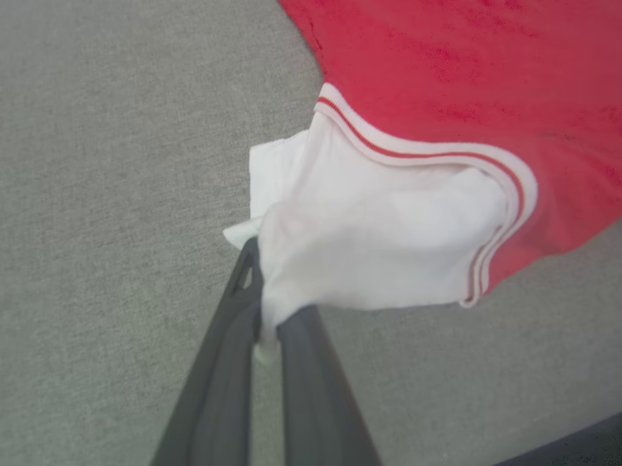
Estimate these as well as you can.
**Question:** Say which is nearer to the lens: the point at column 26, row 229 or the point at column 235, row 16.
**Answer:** The closer one is the point at column 26, row 229.

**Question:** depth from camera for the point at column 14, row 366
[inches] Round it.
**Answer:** About 5 in from the camera.

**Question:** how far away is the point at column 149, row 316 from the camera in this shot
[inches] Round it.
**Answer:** Around 6 in.

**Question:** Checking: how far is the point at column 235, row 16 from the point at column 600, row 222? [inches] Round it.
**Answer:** Estimated: 10 in.

